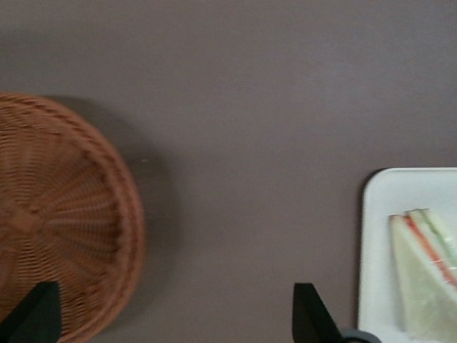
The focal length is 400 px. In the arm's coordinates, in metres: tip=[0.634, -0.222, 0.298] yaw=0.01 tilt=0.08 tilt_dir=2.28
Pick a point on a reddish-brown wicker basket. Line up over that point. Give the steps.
Reddish-brown wicker basket: pixel (7, 197)
Going straight down, the gripper lands at: (211, 180)
Error right in the image ≈ -0.234 m
Error up in the image ≈ -0.017 m
Image right, in the arm's axes = (cos(yaw), sin(yaw)) = (cos(0.01), sin(0.01)) = (1.000, 0.010)
Image up, in the arm's axes = (-sin(yaw), cos(yaw)) = (-0.010, 1.000)
Move = error right × image right + error up × image up = -0.234 × (1.000, 0.010) + (-0.017) × (-0.010, 1.000) = (-0.234, -0.019) m
Target = tip + move = (0.634, -0.222) + (-0.234, -0.019) = (0.400, -0.241) m
Length of the move = √((-0.234)² + (-0.019)²) = 0.235 m
Lined up before the move (within 0.02 m)? 0.235 ≥ 0.02, so no
